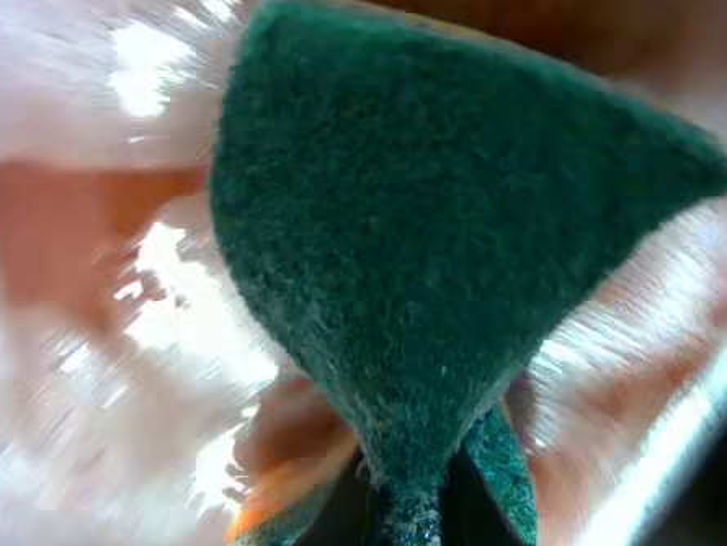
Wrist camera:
**Say which is more distant from the camera: the green sponge at pixel [422, 232] or the surface at [46, 396]. Tell me briefly.**
the surface at [46, 396]

**Is it the surface at [412, 69] or the surface at [216, 314] that's closer to the camera? Tell me briefly.**
The surface at [412, 69].

**the depth at the surface at [35, 519]? Tell me briefly.**
I'd say 13.7 cm.

